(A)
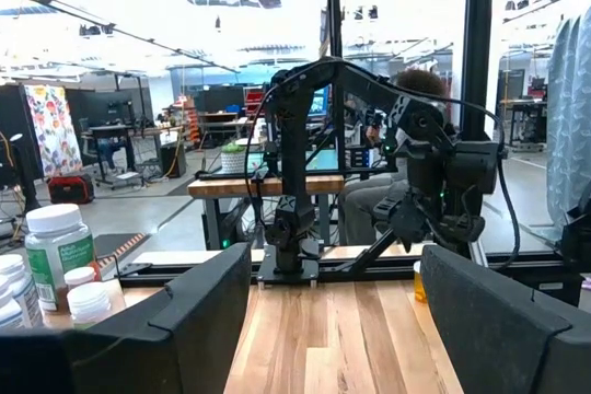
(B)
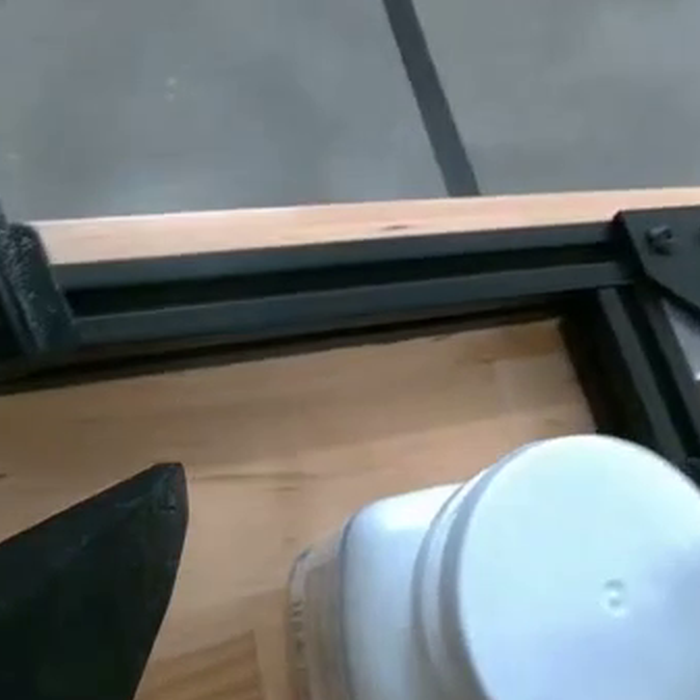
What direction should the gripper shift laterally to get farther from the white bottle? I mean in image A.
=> right
